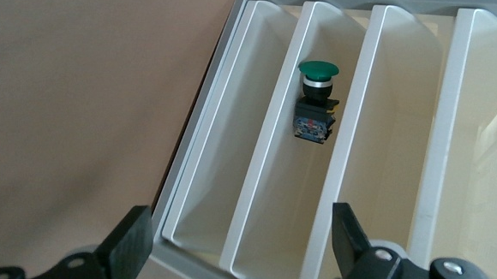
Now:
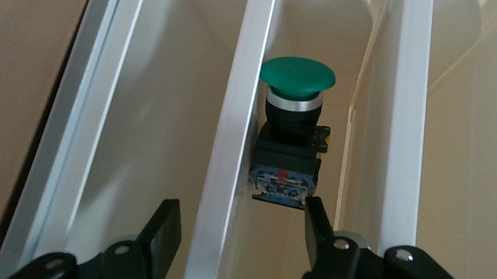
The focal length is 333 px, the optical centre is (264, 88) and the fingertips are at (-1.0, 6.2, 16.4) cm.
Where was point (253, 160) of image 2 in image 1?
[295, 114]
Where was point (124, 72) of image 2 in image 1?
[236, 64]
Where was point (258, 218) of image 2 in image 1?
[297, 145]
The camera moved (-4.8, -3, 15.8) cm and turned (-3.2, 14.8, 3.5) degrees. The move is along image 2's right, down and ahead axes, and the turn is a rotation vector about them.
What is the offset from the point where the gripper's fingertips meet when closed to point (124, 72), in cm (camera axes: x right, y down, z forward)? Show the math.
Match in image 1: (236, 64)
Lens distortion: small
Without the rotation = (236, 64) rotated by (3.2, -14.8, -3.5) degrees = (143, 48)
Shift in y = 48 - 72 = -24 px
Pixels from centre = 48 - 88 = -40 px
Depth = (focal length · move down - pixels from centre · move ahead) / shift = (333 · (-3) - (-40) · 15.8) / (-24) = (-999 - (-632)) / (-24) = -367 / (-24) = 15.3 cm
Right of the camera = (x - centre x) · depth / focal length = (124 - 264) · 15.3 / 333 = -6.4 cm
Down from the camera = (y - centre y) · depth / focal length = (72 - 88) · 15.3 / 333 = -0.7 cm
From the fingertips = (right, down, depth) - fingertips = (-6.4, -0.7, 15.3) - (-1.0, 6.2, 16.4) = (-5.4, -6.9, -1.1) cm
Would the fingertips close on that exact spot? no
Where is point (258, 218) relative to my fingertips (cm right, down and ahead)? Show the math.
Match in image 1: (297, 145)
Lens distortion: small
Without the rotation = (297, 145) rotated by (3.2, -14.8, -3.5) degrees = (213, 127)
Shift in y = 127 - 218 = -91 px
Pixels from centre = 127 - 88 = 39 px
Depth = (focal length · move down - pixels from centre · move ahead) / shift = (333 · (-3) - 39 · 15.8) / (-91) = (-999 - 616.2) / (-91) = -1615.2 / (-91) = 17.7 cm
Right of the camera = (x - centre x) · depth / focal length = (258 - 264) · 17.7 / 333 = -0.3 cm
Down from the camera = (y - centre y) · depth / focal length = (218 - 88) · 17.7 / 333 = 6.9 cm
From the fingertips = (right, down, depth) - fingertips = (-0.3, 6.9, 17.7) - (-1.0, 6.2, 16.4) = (0.7, 0.7, 1.3) cm
Would the fingertips close on that exact spot? maybe
